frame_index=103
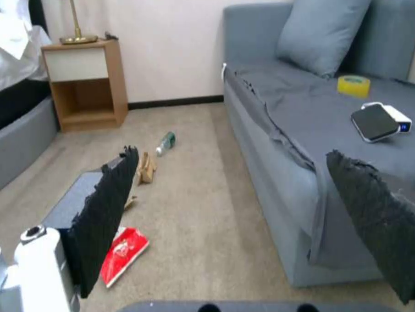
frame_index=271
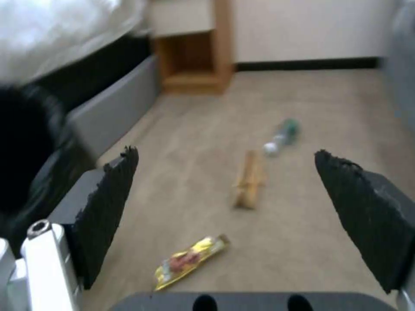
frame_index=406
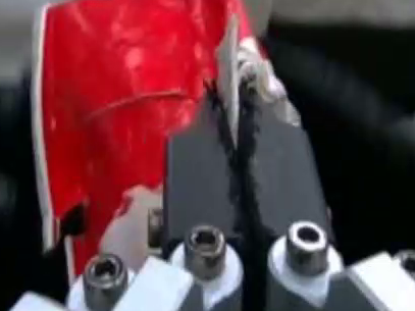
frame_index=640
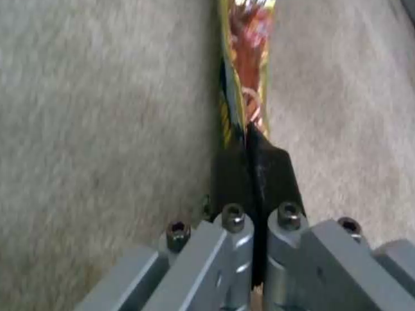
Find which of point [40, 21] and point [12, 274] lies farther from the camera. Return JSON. {"answer": "point [40, 21]"}
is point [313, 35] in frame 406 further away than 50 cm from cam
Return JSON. {"answer": true}
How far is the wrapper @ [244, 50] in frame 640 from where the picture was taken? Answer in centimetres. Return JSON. {"answer_cm": 17.1}
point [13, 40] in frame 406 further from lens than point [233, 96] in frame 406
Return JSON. {"answer": true}
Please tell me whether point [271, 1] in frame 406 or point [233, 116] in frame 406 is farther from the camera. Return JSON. {"answer": "point [271, 1] in frame 406"}
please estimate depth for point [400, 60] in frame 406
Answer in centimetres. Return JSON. {"answer_cm": 85.5}
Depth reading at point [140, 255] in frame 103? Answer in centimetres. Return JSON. {"answer_cm": 77.6}
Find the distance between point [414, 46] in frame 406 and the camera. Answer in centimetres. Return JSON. {"answer_cm": 86.0}
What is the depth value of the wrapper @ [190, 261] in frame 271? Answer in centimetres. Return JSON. {"answer_cm": 53.9}
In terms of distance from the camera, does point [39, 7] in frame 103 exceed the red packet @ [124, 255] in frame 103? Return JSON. {"answer": true}
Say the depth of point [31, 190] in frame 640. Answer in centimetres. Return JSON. {"answer_cm": 10.8}
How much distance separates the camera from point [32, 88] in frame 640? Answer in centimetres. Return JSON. {"answer_cm": 11.5}
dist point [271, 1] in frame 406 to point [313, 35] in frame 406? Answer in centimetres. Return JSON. {"answer_cm": 14.4}
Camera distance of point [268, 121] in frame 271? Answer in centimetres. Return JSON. {"answer_cm": 95.7}
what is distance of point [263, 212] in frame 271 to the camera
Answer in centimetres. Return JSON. {"answer_cm": 62.5}
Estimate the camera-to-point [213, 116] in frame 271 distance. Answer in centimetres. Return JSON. {"answer_cm": 106.5}
